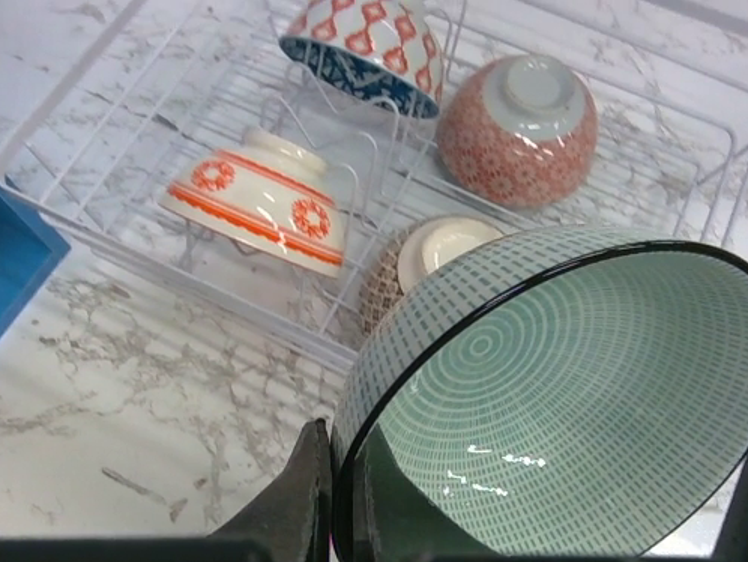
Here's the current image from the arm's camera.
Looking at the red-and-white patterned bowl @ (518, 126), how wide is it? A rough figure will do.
11 cm
